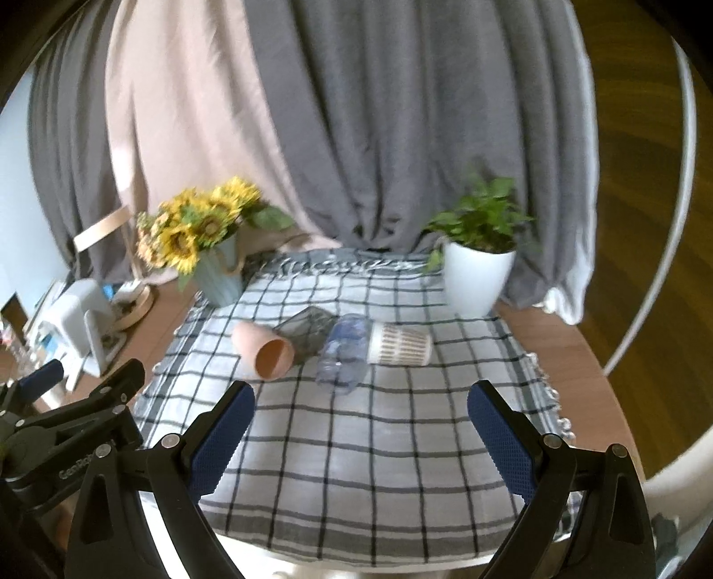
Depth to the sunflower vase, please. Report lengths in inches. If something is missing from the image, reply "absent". 20.7 inches.
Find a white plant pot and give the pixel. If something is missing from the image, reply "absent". (474, 280)
